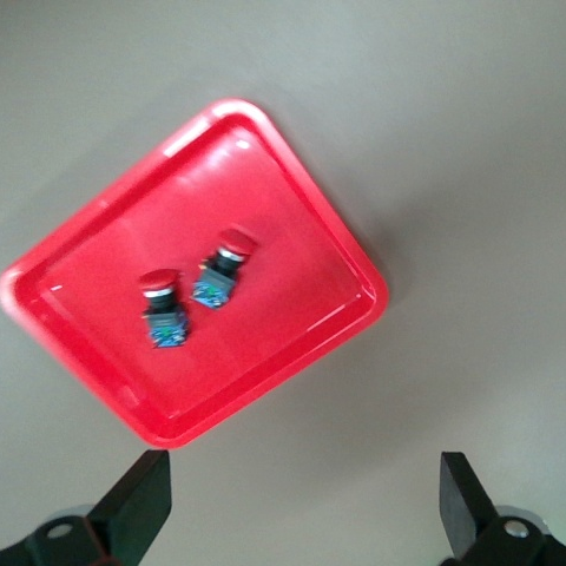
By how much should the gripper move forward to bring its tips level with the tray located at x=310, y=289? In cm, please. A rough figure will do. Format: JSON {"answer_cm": 34}
